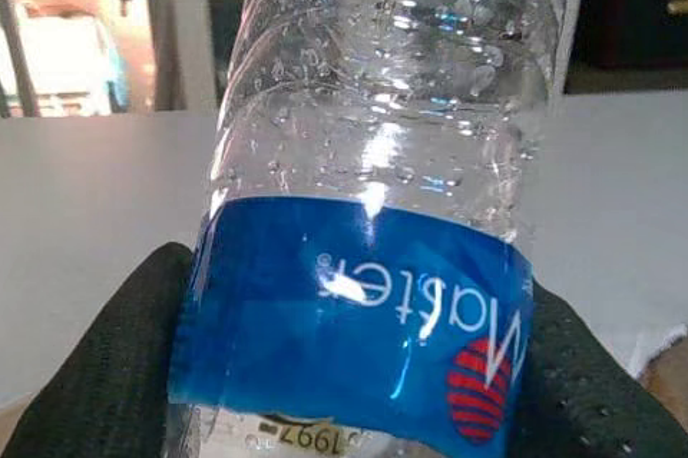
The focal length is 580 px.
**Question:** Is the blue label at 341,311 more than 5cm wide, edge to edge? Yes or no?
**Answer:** no

